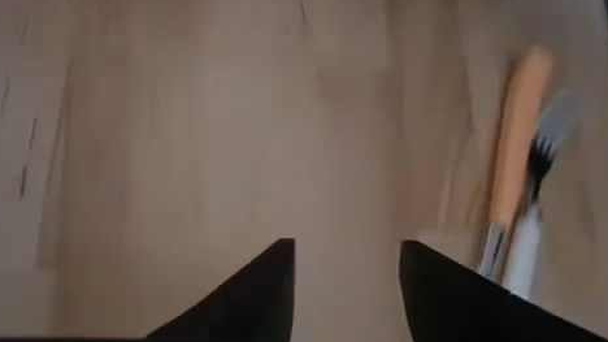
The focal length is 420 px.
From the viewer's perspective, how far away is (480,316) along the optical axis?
0.065 meters

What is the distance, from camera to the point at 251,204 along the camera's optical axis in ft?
0.521

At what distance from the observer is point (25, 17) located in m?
0.142

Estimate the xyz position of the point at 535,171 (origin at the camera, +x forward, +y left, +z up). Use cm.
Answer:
(23.0, -12.9, 0.0)

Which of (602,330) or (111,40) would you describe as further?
(602,330)

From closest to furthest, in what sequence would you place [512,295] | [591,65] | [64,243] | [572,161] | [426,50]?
[512,295], [64,243], [426,50], [572,161], [591,65]

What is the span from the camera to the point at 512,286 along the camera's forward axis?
0.200m

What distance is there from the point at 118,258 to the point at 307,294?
68 mm

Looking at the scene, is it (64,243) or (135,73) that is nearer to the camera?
(64,243)

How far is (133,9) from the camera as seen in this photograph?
0.158m

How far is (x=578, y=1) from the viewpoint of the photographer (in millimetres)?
294

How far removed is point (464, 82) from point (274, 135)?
116mm

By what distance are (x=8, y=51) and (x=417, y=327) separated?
14.7cm

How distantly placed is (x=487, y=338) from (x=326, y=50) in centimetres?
15.2

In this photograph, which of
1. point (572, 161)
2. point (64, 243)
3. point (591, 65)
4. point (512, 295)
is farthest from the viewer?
point (591, 65)

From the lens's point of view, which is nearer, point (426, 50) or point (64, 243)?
point (64, 243)

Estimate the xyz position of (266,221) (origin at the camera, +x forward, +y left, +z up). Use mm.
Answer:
(160, 14, -19)

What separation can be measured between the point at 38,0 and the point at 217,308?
134mm

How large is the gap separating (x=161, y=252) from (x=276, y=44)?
0.316 feet

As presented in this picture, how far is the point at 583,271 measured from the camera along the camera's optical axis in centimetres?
23.1

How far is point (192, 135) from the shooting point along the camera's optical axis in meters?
0.156

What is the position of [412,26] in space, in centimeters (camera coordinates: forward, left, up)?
(21.7, -5.6, 7.4)

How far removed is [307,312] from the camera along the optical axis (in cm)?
15.8
